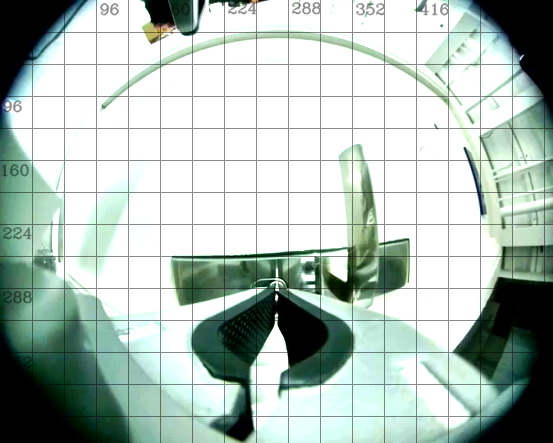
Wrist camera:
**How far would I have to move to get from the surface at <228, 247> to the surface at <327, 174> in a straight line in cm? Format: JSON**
{"result_cm": 15.0}

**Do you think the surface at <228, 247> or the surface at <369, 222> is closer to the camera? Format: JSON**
{"result": "surface at <369, 222>"}

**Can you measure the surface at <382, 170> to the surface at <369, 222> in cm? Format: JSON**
{"result_cm": 13.8}

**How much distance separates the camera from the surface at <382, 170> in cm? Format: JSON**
{"result_cm": 15.3}

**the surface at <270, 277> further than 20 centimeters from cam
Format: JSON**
{"result": false}

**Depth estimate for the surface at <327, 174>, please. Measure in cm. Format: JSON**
{"result_cm": 15.3}

